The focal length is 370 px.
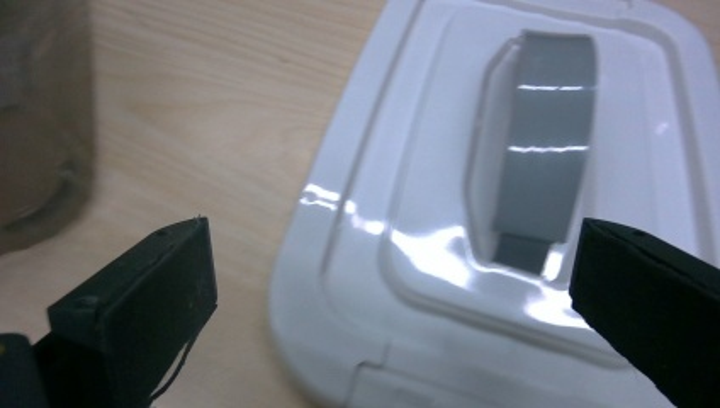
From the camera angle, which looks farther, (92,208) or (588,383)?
(92,208)

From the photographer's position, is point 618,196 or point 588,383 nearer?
point 588,383

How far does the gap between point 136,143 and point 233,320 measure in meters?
0.096

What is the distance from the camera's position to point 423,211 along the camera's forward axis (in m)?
0.143

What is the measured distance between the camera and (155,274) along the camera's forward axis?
62 millimetres

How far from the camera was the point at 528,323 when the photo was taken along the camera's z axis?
0.430 ft

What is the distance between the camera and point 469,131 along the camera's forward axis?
0.165m

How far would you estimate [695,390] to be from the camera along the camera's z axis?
0.198ft

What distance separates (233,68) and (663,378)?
0.199m

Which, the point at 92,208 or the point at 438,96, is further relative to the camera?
the point at 438,96

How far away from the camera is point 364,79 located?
0.179 m

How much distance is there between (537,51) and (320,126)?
0.094m

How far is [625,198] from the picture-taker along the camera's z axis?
15.7cm

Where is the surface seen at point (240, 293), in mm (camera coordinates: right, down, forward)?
(-43, 32, 135)

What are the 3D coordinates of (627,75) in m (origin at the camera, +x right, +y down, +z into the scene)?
(0.140, -0.067, 0.190)

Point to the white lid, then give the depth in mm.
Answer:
[440,281], 130 mm

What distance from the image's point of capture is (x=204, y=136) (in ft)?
0.552

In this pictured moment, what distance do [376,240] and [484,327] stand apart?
0.161 feet
